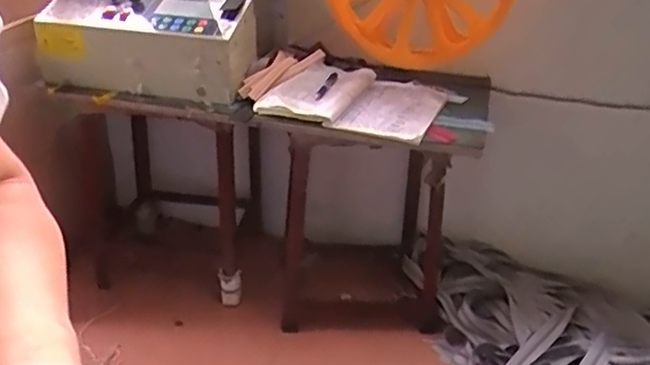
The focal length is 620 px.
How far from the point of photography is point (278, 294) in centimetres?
148.7

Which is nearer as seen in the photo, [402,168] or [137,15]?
[137,15]

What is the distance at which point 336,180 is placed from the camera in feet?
5.069

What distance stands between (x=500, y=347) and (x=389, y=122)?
55.5 cm

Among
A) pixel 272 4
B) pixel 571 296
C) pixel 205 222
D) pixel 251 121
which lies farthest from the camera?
pixel 205 222

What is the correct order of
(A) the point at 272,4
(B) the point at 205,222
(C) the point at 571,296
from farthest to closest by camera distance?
(B) the point at 205,222
(C) the point at 571,296
(A) the point at 272,4

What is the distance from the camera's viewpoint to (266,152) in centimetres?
145.8

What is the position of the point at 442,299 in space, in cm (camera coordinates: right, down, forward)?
(25.7, 25.7, 136.2)

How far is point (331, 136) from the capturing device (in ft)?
3.542

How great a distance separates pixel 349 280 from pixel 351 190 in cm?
22.3

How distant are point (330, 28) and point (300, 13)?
0.094 meters

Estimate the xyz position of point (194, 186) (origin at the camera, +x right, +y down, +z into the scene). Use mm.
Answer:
(-318, 9, 1514)

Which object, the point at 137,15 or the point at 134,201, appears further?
the point at 134,201

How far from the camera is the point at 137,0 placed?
3.723ft

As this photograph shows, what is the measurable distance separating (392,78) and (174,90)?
0.408 meters

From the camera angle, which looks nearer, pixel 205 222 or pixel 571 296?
pixel 571 296

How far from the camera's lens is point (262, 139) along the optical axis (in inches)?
56.70

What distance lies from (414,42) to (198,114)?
41.7cm

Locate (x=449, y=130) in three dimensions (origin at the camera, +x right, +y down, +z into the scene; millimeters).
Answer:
(213, -89, 1068)

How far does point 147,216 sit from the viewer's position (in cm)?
155.0

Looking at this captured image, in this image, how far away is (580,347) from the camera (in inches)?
48.43

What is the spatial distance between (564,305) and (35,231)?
4.052 ft

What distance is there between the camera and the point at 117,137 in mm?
1508
